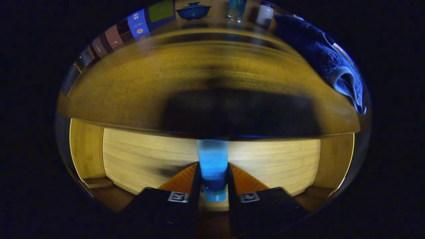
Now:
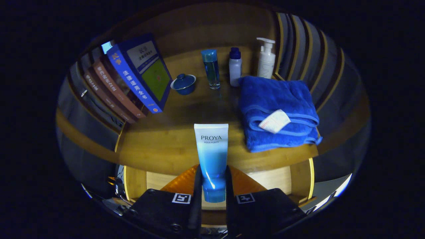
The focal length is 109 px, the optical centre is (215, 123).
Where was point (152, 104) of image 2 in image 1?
[140, 22]
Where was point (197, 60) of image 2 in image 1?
out of view
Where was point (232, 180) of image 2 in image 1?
on the gripper
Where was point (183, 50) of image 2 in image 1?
out of view
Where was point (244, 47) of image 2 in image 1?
out of view
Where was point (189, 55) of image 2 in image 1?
out of view
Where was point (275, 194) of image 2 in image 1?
on the gripper
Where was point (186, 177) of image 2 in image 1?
on the gripper
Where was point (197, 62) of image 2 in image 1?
out of view
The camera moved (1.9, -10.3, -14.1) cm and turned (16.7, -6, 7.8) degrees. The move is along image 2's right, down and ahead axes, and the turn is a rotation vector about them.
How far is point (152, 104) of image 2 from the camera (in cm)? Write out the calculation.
Same point in image 1: (140, 22)
Lens distortion: too large to triangulate
Depth ≈ 25.8 cm
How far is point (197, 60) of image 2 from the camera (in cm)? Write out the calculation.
Same point in image 1: out of view, so can't triangulate
Depth ≈ 30.0 cm
